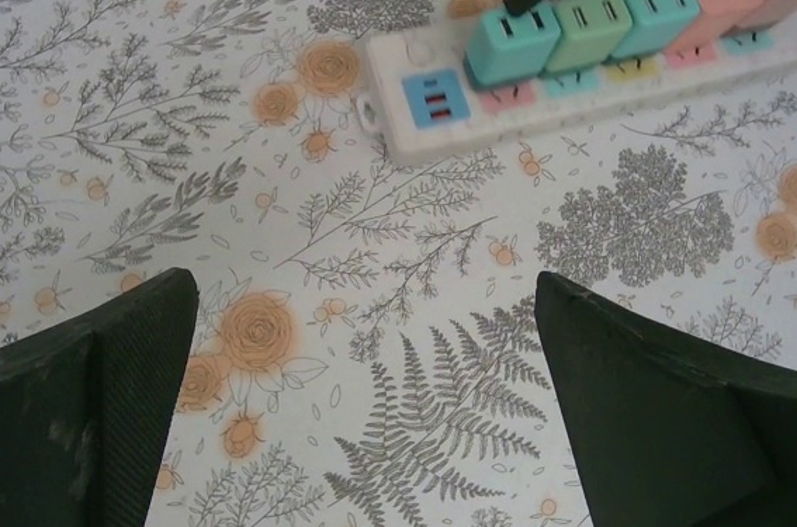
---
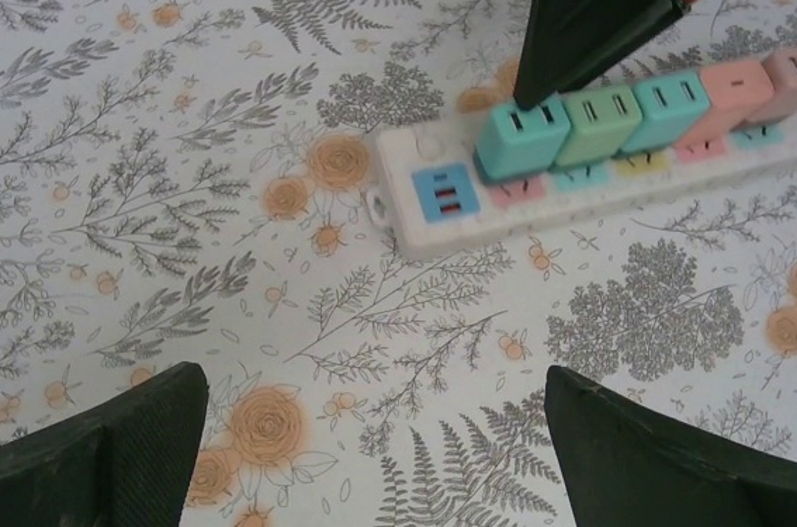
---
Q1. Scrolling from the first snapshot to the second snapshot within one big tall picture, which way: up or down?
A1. up

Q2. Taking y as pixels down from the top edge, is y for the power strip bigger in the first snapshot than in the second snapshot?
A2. no

